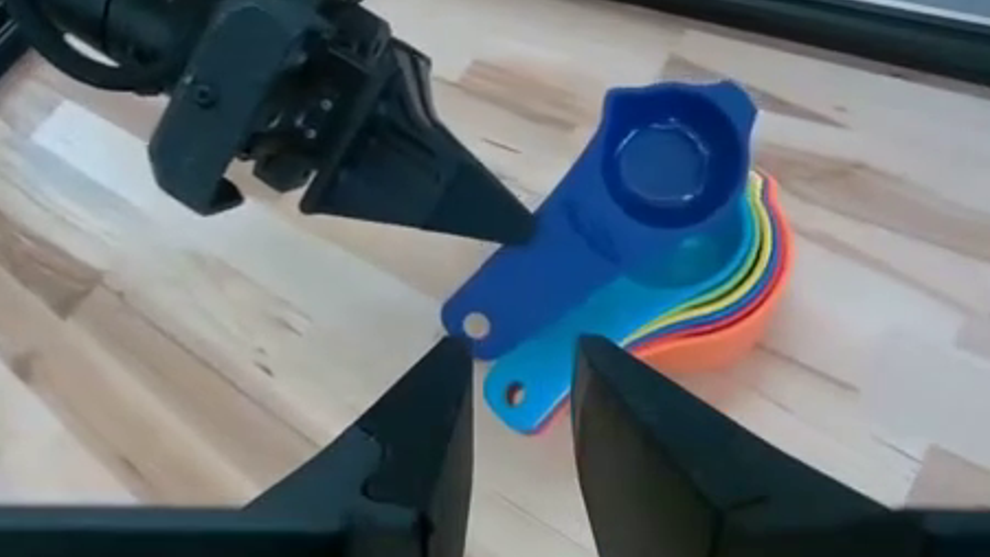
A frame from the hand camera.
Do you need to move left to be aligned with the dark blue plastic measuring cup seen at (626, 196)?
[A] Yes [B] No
[B] No
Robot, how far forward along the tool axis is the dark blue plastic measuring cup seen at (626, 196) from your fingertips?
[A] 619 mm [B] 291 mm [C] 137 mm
[C] 137 mm
